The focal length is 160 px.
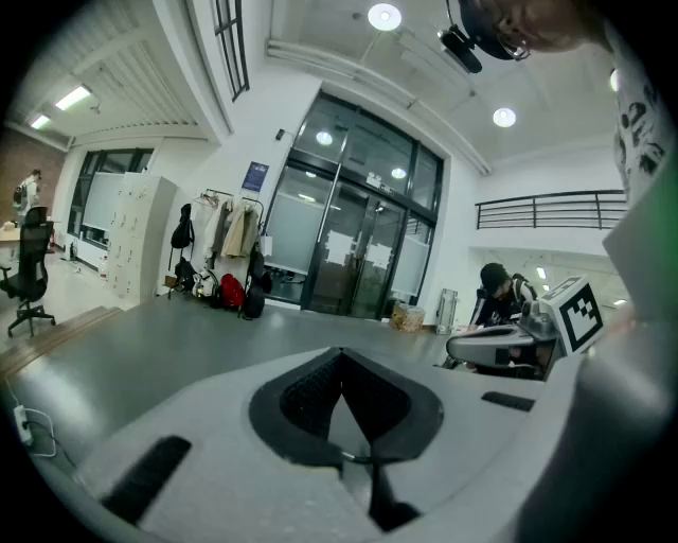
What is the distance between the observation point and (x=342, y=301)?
3.108 m

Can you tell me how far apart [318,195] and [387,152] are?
6.529ft

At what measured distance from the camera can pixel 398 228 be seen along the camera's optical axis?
3.319 meters

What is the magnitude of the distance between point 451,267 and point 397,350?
8.896ft

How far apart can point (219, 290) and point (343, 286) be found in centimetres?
208.3

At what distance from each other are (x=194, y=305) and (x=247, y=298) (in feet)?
2.383

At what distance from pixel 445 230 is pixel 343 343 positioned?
338.1cm

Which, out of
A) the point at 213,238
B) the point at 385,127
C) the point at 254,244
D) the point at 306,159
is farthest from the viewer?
the point at 385,127

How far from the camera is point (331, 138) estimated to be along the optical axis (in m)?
2.657

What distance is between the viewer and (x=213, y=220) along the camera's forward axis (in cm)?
163.8

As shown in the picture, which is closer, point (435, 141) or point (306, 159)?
point (306, 159)

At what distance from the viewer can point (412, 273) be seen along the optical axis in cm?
359.9

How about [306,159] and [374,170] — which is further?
[374,170]

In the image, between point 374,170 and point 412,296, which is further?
point 412,296

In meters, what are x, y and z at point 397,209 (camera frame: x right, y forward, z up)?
(1.271, 3.252, 1.298)

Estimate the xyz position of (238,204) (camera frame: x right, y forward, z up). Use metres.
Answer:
(-1.323, 1.827, 0.857)

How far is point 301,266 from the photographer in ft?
9.243

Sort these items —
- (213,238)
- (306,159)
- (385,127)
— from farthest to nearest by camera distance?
(385,127) > (306,159) > (213,238)

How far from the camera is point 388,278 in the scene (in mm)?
3363

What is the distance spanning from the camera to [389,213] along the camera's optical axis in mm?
3210

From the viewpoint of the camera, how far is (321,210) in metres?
2.800

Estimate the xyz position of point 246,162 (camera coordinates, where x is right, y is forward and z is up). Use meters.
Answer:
(-1.438, 2.006, 1.647)

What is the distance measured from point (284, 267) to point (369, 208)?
1.987 meters
